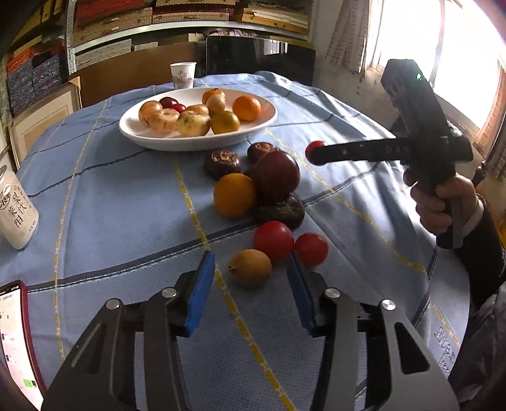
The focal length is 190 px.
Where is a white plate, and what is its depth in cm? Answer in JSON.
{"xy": [169, 144], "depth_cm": 19.6}
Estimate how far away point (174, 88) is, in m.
0.443
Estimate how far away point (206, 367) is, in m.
0.089
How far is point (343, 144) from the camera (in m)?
0.164
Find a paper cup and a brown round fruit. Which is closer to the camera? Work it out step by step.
Paper cup: pixel (183, 71), depth ≈ 39.4 cm
Brown round fruit: pixel (276, 173), depth ≈ 15.2 cm
Comparison: 15.2 < 39.4
Answer: brown round fruit
